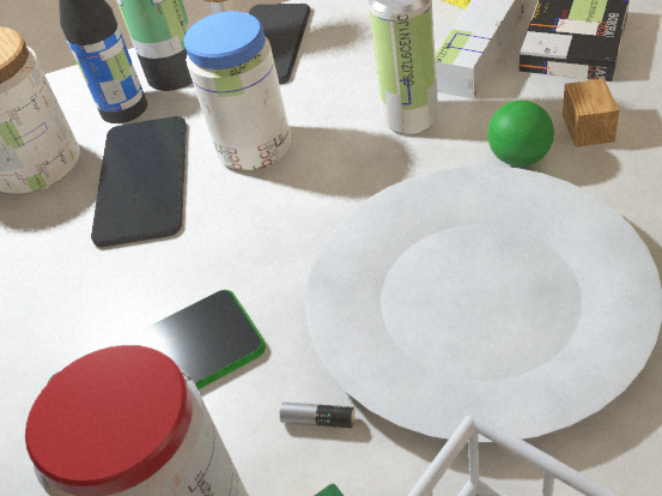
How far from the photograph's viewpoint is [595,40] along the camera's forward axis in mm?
779

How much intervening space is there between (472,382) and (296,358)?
131 millimetres

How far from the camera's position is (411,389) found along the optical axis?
56.2 cm

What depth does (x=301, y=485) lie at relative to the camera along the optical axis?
0.54 meters

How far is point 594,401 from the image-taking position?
0.53 m

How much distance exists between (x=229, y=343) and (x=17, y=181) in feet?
0.93

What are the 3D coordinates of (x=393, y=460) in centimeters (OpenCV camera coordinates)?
(4.1, 14.0, 54.1)

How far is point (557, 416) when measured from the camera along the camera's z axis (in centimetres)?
52.5

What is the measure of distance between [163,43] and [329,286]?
34.1cm

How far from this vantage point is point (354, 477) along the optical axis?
537 mm

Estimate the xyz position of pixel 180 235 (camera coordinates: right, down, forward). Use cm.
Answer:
(-12.9, -1.1, 71.3)

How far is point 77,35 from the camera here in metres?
0.76

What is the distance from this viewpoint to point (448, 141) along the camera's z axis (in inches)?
29.39

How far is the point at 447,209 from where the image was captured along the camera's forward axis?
2.219 feet

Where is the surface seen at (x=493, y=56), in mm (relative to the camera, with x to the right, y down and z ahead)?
(162, -190, 806)
